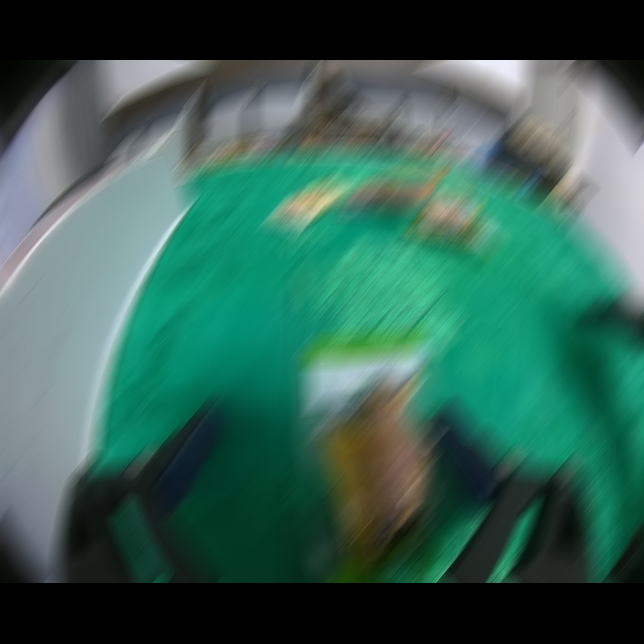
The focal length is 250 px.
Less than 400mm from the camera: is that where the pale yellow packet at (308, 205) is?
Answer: Yes
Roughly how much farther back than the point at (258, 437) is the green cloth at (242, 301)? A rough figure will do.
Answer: 50mm
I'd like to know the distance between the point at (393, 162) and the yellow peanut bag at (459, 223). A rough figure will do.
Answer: 304mm
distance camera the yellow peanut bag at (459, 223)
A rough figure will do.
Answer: 190mm
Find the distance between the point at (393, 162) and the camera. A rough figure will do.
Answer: 385mm
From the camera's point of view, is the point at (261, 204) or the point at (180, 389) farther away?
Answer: The point at (261, 204)
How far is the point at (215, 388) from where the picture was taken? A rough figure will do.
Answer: 120mm
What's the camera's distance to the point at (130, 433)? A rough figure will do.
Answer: 99mm
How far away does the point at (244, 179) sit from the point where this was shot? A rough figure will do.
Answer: 313mm
